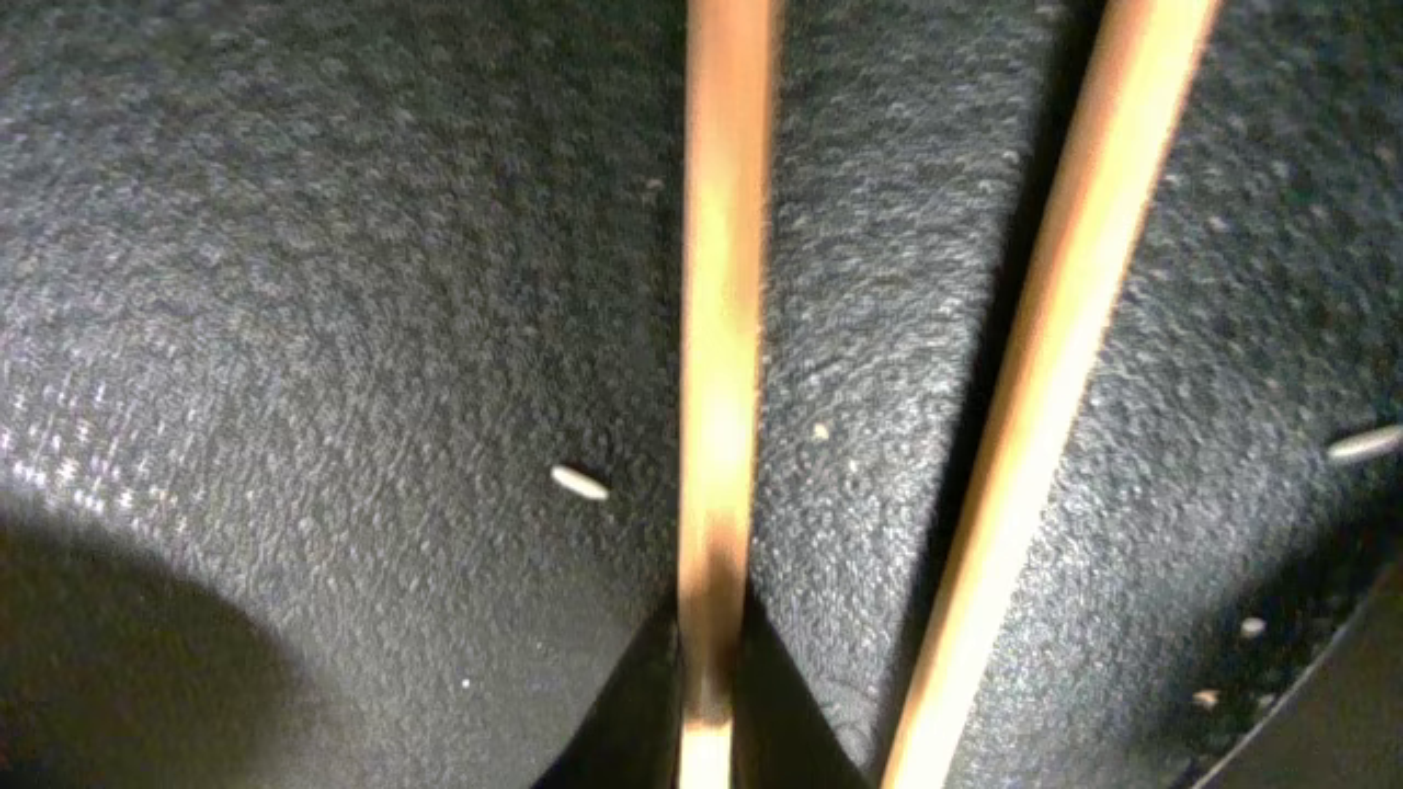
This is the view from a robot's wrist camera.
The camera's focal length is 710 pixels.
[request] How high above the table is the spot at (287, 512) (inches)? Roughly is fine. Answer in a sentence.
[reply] Its height is 0 in.
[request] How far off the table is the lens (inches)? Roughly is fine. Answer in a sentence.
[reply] It's 3 in up.
